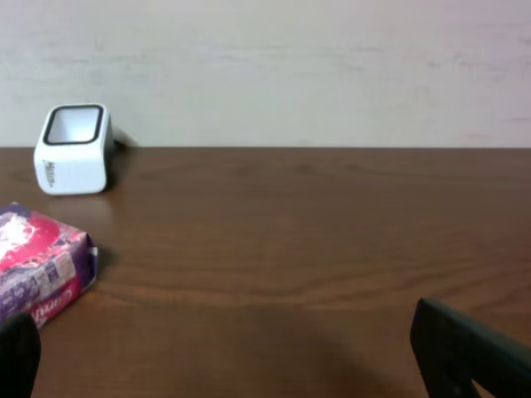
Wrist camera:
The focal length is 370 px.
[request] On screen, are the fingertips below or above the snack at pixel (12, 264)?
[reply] The fingertips appear below the snack at pixel (12, 264) in the photo.
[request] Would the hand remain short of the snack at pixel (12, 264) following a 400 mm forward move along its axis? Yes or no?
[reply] No
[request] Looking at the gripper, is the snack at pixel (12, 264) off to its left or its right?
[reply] My answer: left.
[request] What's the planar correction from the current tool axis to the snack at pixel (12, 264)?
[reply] Move 158 mm to the left and 89 mm down.
